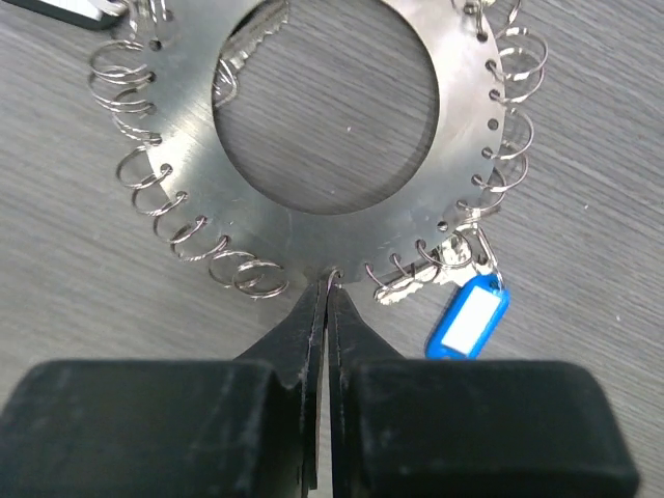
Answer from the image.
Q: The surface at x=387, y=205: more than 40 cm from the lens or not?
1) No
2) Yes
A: 1
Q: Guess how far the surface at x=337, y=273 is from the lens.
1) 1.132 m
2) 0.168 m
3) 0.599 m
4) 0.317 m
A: 2
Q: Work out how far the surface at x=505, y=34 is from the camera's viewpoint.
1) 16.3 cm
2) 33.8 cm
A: 1
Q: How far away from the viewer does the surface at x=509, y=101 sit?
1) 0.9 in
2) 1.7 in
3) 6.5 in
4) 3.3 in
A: 3
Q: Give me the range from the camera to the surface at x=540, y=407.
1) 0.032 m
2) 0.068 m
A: 1
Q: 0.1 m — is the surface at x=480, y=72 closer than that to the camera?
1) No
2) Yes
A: 1
